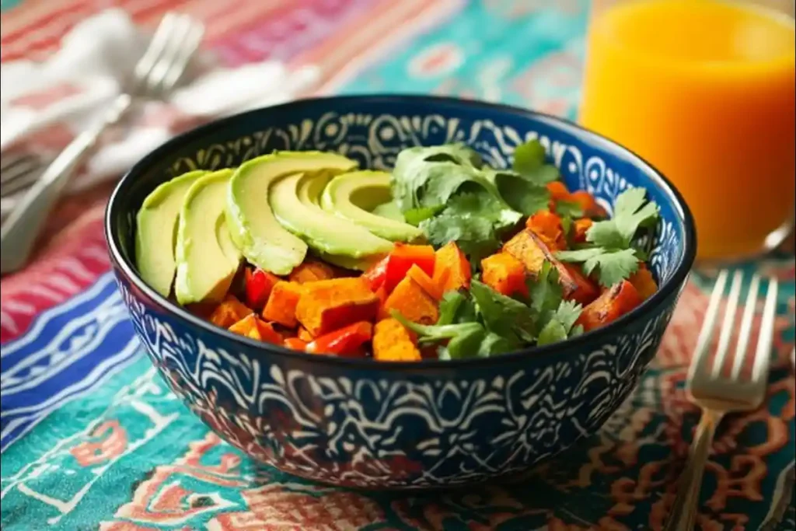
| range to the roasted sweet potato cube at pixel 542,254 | 19.9 inches |
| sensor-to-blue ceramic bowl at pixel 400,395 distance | 17.5 inches |
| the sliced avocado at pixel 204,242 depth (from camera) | 20.1 inches |
